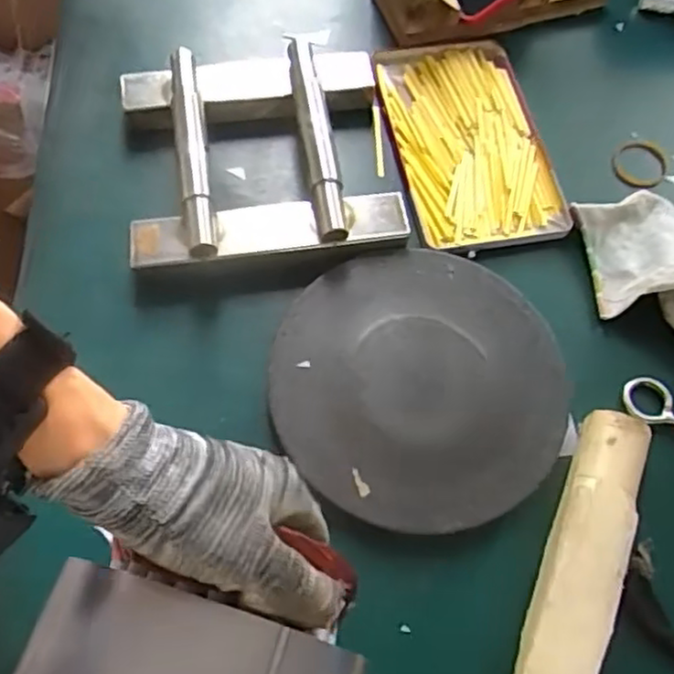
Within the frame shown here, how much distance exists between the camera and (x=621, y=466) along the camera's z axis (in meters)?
0.42

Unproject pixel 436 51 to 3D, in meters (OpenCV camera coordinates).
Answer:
(0.086, -0.245, 0.596)

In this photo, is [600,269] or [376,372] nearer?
[376,372]

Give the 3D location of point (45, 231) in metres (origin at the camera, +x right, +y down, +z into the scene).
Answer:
(-0.208, -0.075, 0.493)

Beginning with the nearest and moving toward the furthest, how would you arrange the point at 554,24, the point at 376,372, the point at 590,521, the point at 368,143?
the point at 590,521 → the point at 376,372 → the point at 368,143 → the point at 554,24

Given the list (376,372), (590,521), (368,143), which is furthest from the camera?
(368,143)

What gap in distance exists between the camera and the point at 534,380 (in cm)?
45.6

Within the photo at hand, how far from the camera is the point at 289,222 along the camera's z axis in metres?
0.49

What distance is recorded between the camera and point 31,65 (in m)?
1.15

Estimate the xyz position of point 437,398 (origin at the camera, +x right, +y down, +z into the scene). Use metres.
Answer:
(0.066, 0.040, 0.454)

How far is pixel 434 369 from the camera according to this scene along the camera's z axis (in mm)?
462

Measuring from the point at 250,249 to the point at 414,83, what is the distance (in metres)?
0.22

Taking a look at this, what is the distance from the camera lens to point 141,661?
262 mm

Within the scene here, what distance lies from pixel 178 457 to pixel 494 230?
0.33 metres

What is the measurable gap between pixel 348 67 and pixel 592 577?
41.0 centimetres

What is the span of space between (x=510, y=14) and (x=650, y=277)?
274 mm

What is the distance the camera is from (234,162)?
543mm

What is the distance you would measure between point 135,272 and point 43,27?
0.91 meters

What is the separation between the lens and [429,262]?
0.50 m

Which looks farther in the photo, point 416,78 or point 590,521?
point 416,78

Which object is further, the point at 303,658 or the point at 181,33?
the point at 181,33

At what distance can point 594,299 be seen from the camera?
50.3cm

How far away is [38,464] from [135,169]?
32.5 cm
